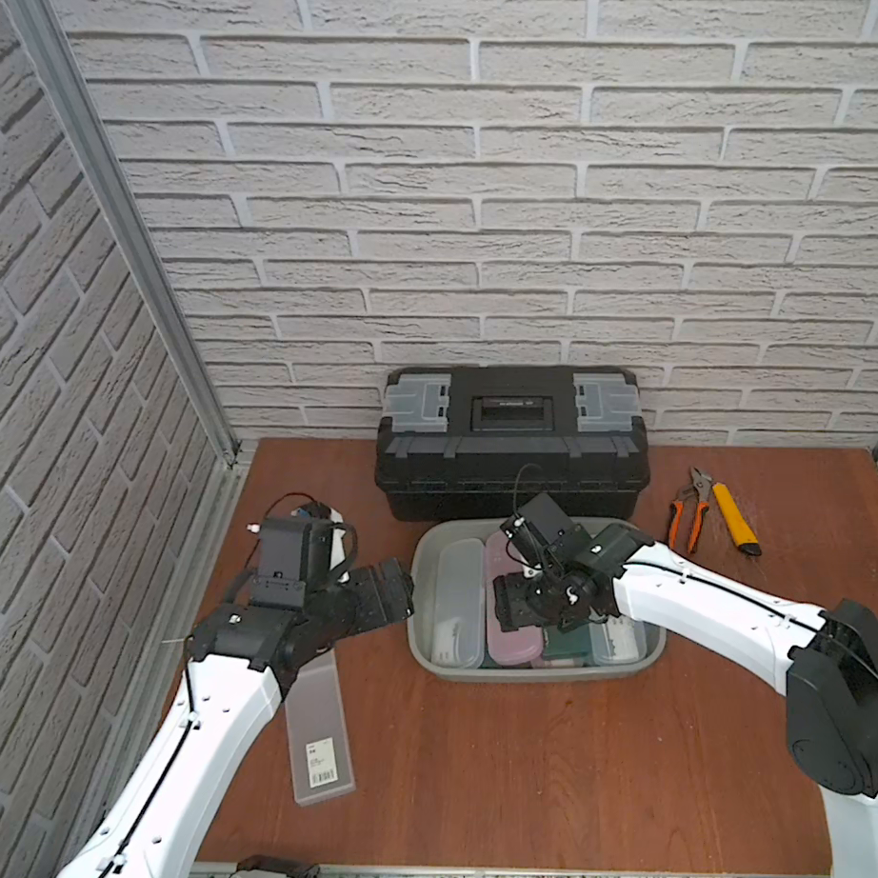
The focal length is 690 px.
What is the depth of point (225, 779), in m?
0.486
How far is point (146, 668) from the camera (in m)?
1.013
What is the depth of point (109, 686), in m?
0.933
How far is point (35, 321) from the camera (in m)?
0.773
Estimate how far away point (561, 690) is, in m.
0.942
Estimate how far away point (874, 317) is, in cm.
106.6
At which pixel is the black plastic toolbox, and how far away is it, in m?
(526, 439), 0.998 m
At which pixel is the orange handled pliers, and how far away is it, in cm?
(699, 485), 117.1 cm
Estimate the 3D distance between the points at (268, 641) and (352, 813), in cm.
39.9
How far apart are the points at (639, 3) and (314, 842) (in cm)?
102.3
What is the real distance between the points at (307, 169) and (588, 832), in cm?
90.9
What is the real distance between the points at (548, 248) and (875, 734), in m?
0.749
